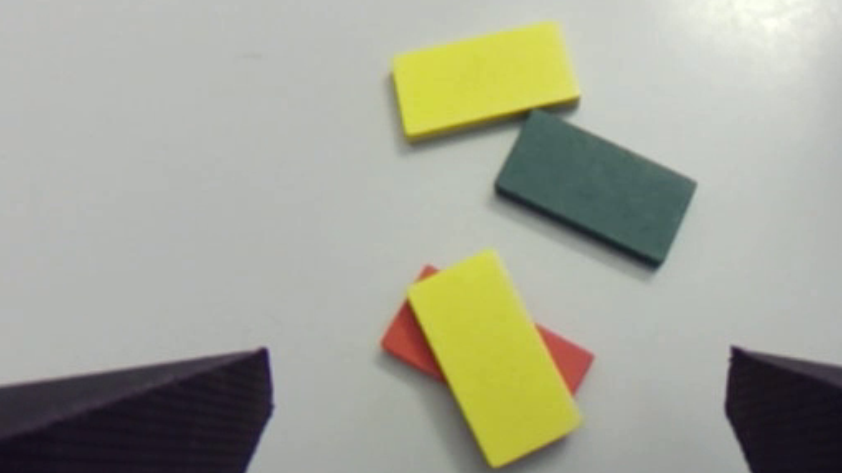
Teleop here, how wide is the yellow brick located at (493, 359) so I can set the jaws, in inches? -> Around 0.8 inches, I'd say.
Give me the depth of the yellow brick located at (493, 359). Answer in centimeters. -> 15.2 centimeters or so.
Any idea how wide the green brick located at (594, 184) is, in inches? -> 0.9 inches, roughly.
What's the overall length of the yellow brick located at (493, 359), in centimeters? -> Looks like 4.2 centimeters.
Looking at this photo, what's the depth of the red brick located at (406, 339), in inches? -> It's about 6.3 inches away.
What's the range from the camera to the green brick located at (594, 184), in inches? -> The depth is 6.6 inches.
